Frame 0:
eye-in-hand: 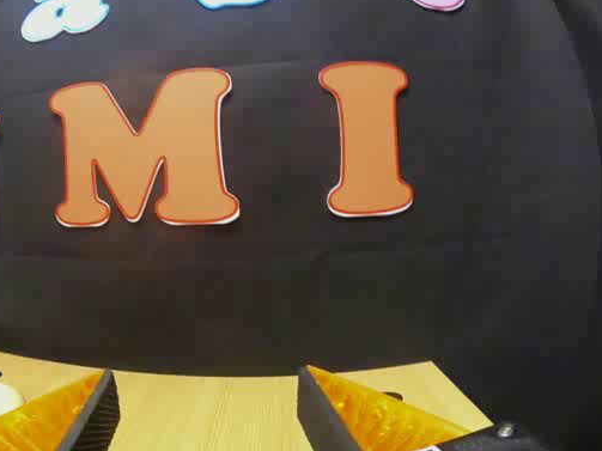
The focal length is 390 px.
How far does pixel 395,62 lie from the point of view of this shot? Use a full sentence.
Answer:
The estimated depth of pixel 395,62 from the camera is 62 centimetres.
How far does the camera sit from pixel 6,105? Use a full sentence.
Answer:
The image puts pixel 6,105 at a depth of 56 centimetres.
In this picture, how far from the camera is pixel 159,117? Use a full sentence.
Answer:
The distance from the camera to pixel 159,117 is 59 centimetres.
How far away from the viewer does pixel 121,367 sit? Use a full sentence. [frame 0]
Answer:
Pixel 121,367 has a depth from the camera of 69 centimetres.
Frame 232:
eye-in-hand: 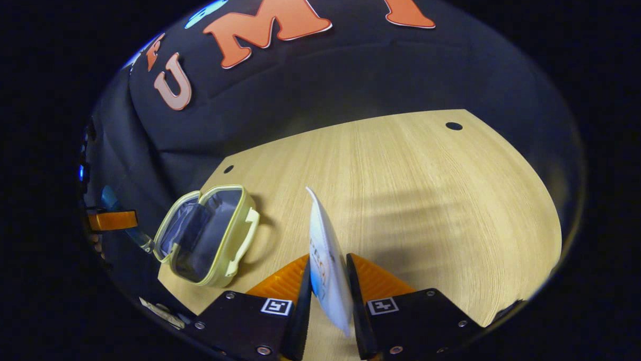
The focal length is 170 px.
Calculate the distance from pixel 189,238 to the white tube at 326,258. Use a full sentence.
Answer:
The distance from pixel 189,238 to the white tube at 326,258 is 42 centimetres.
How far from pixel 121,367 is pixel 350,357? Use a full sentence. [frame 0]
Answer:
The distance of pixel 350,357 from pixel 121,367 is about 47 centimetres.
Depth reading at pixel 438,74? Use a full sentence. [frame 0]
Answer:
Pixel 438,74 appears at a camera distance of 63 centimetres.
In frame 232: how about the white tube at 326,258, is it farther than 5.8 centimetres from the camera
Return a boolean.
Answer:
true
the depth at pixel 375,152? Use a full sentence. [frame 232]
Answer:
The estimated depth of pixel 375,152 from the camera is 41 centimetres.
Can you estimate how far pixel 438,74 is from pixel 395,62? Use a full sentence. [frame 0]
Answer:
The vector from pixel 395,62 to pixel 438,74 has a length of 9 centimetres.
